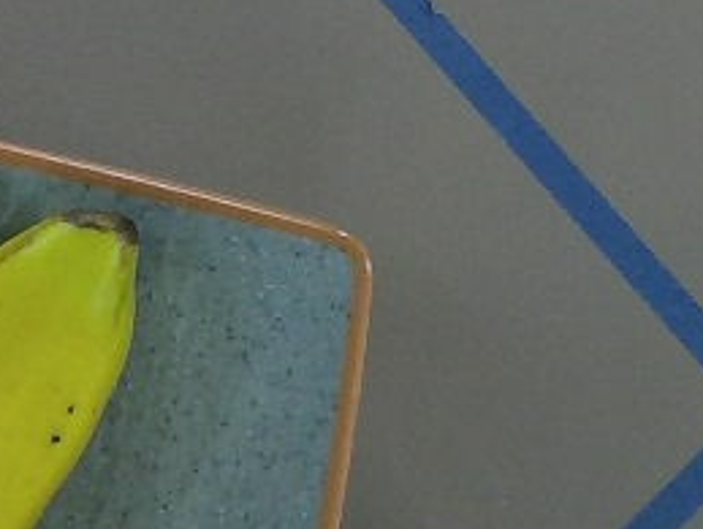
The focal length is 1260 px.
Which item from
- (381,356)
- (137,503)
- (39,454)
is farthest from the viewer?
(381,356)

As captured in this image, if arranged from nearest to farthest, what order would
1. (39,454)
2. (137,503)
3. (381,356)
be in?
(39,454) < (137,503) < (381,356)

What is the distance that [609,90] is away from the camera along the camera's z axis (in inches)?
12.56

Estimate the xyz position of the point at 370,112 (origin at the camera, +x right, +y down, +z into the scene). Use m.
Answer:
(0.005, -0.038, 0.315)

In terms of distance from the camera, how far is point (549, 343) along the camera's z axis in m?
0.309

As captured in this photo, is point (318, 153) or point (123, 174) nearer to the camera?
point (123, 174)

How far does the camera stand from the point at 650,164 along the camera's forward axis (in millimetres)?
317

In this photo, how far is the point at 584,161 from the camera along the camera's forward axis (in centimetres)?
31.6

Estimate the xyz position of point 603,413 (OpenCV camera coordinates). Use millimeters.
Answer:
(62, 37, 307)

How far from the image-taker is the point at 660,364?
12.19 inches

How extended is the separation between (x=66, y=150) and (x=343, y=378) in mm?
104

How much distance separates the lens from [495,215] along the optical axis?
0.313 m

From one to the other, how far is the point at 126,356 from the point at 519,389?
3.88 inches

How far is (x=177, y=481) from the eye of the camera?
0.840 ft

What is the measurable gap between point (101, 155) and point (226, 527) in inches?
4.06

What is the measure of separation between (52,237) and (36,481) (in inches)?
1.71

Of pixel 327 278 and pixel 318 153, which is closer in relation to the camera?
pixel 327 278

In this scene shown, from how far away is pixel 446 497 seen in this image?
11.91 inches

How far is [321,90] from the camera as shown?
12.40 inches

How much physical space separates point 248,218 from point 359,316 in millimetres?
29

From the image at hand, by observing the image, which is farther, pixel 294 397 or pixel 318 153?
pixel 318 153

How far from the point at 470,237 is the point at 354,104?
44 millimetres

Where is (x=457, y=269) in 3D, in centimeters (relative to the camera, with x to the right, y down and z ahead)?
(2.6, 0.1, 31.1)
